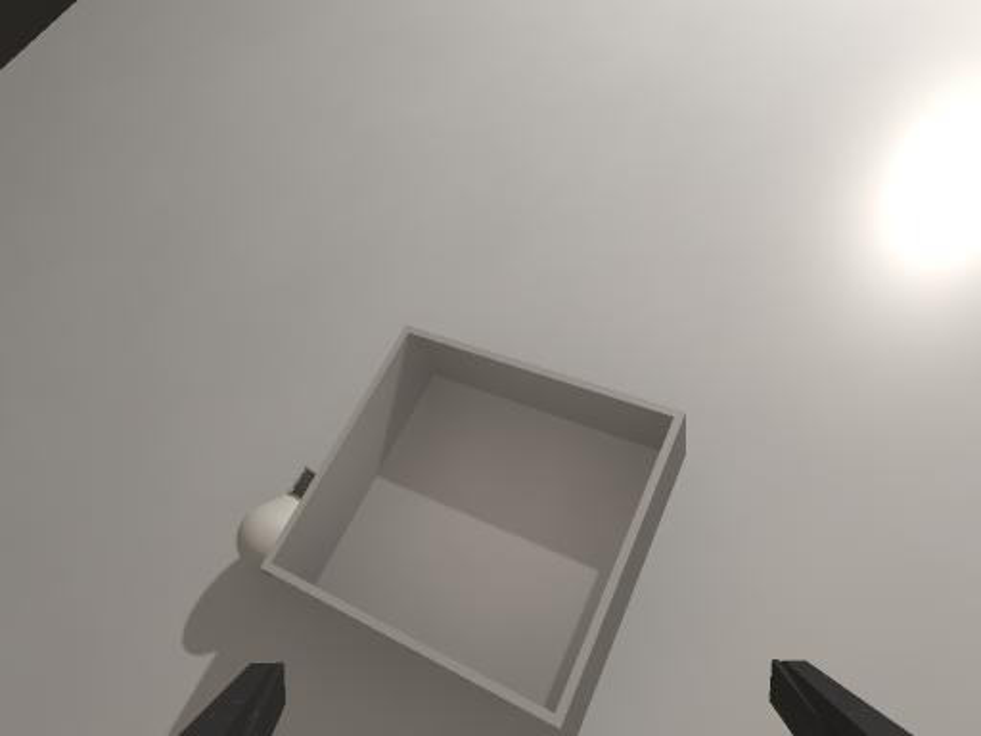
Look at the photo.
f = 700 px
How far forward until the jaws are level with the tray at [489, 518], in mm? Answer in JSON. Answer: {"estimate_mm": 136}
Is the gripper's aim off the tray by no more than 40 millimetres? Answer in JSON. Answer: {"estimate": true}
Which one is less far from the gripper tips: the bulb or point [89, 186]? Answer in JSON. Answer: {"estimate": "bulb"}
